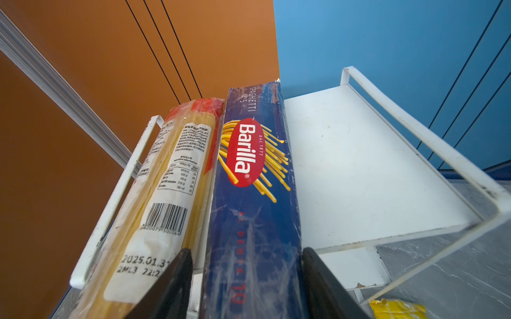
To point the jaws dead-on at the yellow pack seen at x=387, y=309, how much should they move horizontally and vertically in the gripper's frame? Use a full sentence.
Answer: To point right at the yellow pack seen at x=387, y=309, I need to shift 0.250 meters to the right and 0.291 meters down.
Report fingertip-to-Barilla pack seen at x=252, y=285 range. Use a full sentence.
Answer: The straight-line distance between the gripper tips and the Barilla pack seen at x=252, y=285 is 0.012 meters.
camera to the yellow pack seen at x=387, y=309 distance pls
Use a full sentence.
Answer: From the lens, the yellow pack seen at x=387, y=309 is about 0.322 meters away.
